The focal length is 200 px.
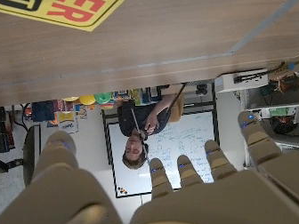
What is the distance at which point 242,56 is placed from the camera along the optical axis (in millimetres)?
444

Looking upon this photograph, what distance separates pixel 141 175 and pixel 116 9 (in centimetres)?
210.2

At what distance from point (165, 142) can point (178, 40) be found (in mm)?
1923

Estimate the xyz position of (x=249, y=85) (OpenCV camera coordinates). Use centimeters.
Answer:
(31.3, -7.3, 62.4)

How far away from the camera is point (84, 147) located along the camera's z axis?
2453 mm

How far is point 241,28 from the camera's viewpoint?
29.2cm

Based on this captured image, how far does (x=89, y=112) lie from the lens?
246.9 cm

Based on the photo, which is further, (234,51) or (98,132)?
(98,132)

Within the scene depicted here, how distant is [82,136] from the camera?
2461 millimetres

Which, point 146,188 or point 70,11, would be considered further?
point 146,188

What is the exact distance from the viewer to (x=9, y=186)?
4.827 feet

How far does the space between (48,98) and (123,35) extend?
478mm

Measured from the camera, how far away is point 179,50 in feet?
1.128

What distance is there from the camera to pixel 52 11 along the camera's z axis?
7.64 inches

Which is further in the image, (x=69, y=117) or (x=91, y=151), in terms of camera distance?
(x=91, y=151)

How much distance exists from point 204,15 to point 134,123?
144.7 cm

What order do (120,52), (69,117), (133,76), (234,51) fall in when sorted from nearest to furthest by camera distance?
(120,52)
(234,51)
(133,76)
(69,117)

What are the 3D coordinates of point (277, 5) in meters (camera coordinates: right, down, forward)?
(0.148, -0.112, 0.239)

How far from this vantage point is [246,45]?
37.0 centimetres

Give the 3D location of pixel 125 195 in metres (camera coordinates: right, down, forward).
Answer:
(-0.268, 0.883, 2.162)

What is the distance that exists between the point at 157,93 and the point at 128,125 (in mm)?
879

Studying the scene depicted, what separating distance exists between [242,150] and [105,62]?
8.249ft

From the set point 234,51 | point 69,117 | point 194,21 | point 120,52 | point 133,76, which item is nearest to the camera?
point 194,21
